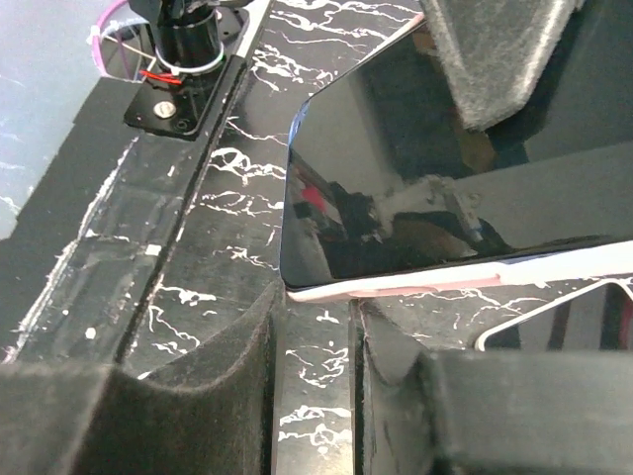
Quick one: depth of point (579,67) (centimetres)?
7.4 centimetres
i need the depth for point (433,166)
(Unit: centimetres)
9.4 centimetres
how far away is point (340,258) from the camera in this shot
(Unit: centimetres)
11.0 centimetres
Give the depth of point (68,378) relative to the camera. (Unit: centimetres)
3.3 centimetres
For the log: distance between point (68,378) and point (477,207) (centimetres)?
7.3 centimetres
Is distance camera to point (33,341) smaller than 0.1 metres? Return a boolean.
false
